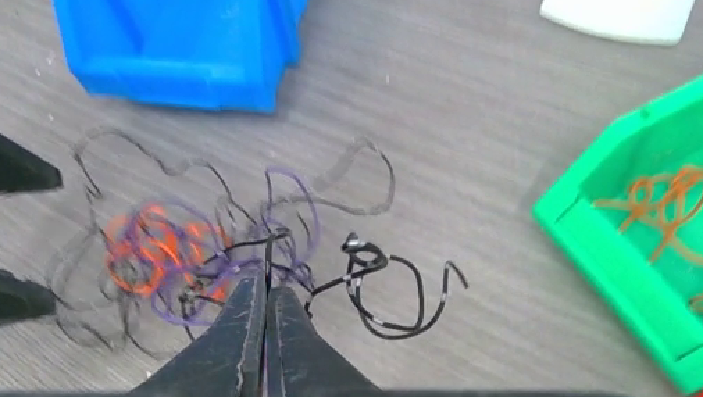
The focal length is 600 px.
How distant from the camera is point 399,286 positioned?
37.0 cm

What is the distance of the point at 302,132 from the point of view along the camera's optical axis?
43.3 cm

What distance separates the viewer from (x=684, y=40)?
436mm

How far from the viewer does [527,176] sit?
39.8 cm

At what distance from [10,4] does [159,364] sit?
1.307ft

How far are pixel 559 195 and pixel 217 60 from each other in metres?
0.277

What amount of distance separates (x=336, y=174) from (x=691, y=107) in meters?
0.203

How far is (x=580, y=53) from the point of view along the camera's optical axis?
0.441 meters

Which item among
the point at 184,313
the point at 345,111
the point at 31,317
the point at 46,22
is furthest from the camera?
the point at 46,22

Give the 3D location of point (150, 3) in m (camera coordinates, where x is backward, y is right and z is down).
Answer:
(-0.490, -0.168, -0.162)

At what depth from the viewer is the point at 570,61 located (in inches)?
17.23

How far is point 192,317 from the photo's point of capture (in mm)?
373

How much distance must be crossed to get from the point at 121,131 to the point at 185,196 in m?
0.087

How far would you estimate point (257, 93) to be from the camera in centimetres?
39.9

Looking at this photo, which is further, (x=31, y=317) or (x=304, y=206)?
(x=304, y=206)

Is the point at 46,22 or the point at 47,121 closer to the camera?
the point at 47,121

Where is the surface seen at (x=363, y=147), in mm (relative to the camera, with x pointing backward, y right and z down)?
(-421, 7, -35)

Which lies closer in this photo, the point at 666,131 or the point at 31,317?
the point at 31,317

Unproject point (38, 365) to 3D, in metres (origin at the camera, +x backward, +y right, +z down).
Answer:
(-0.367, -0.206, 0.110)

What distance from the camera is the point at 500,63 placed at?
44.3 centimetres

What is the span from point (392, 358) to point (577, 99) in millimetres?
215

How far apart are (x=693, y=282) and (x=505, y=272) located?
98 mm

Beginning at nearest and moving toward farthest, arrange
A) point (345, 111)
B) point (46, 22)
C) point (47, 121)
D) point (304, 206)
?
point (304, 206) → point (345, 111) → point (47, 121) → point (46, 22)
